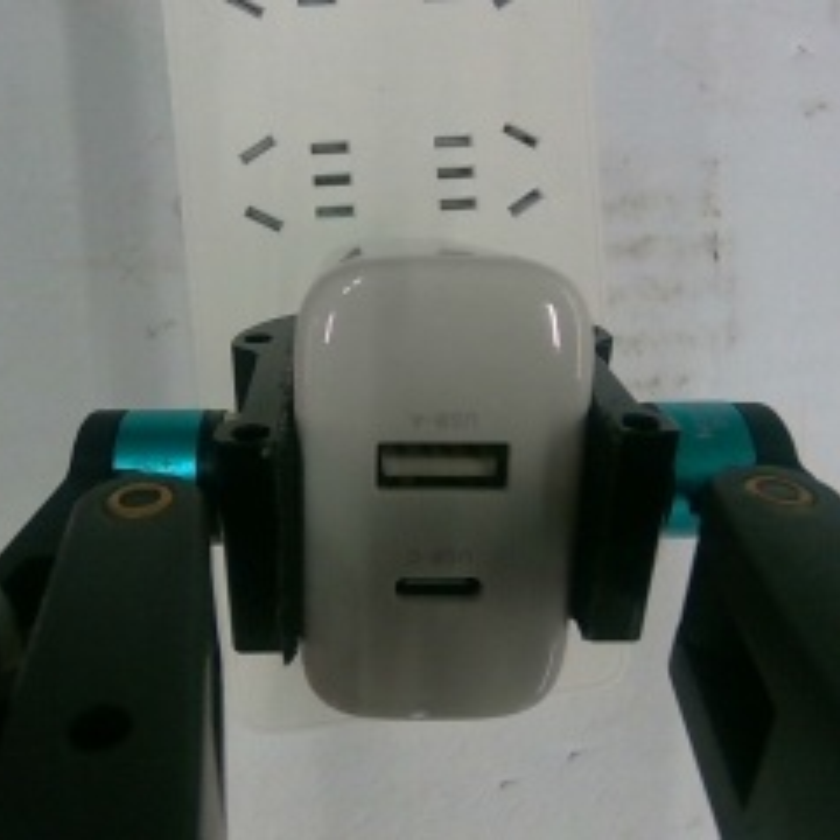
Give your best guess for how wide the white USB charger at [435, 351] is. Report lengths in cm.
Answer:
To grasp the white USB charger at [435, 351], the gripper must open about 3.3 centimeters.
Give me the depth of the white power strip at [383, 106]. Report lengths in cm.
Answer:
Seen from the camera, the white power strip at [383, 106] lies at a depth of 15.3 centimeters.
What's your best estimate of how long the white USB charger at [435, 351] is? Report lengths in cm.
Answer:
Measured along its longest side, the white USB charger at [435, 351] is about 5.9 centimeters.
